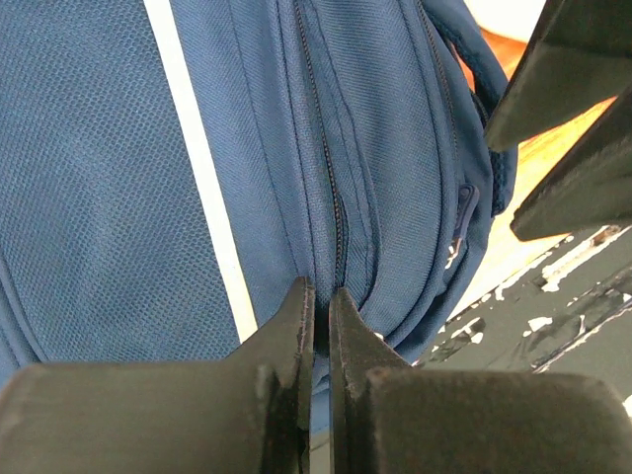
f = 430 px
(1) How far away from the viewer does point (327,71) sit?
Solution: Looks like 13.7 centimetres.
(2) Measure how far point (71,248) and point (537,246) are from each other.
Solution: Best guess: 27.3 centimetres.
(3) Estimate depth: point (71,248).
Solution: That's 15.0 centimetres.
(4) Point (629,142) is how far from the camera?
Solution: About 10.5 centimetres.
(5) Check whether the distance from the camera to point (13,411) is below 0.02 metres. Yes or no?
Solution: No.
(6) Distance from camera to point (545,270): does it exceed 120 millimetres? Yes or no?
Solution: Yes.
